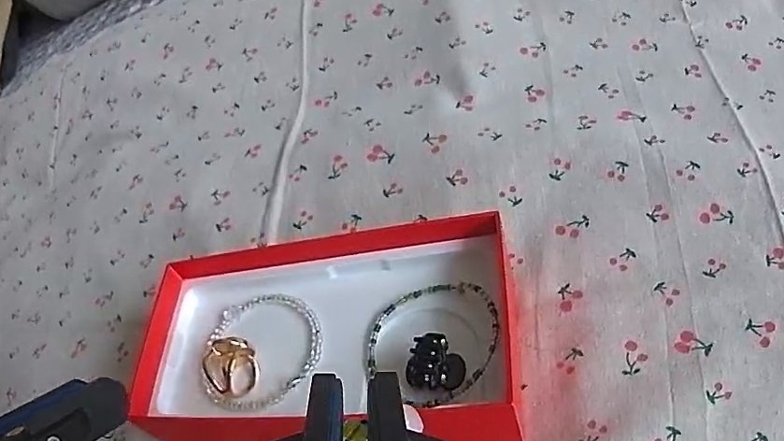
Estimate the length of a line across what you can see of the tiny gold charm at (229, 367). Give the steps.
True size ≈ 3.1 cm
Edge pixels: (224, 335), (234, 398)
Size in the image = √((234 - 224)² + (398 - 335)²) = 64 px
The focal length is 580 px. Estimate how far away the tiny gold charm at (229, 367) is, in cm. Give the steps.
Depth = focal length × true size / size in the image = 580 × 3.1 / 64 = 28.1 cm
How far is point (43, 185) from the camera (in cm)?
54.5
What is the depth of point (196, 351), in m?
0.291
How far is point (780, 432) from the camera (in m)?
0.186
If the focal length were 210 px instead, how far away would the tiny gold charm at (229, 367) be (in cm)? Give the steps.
Depth = focal length × true size / size in the image = 210 × 3.1 / 64 = 10.2 cm
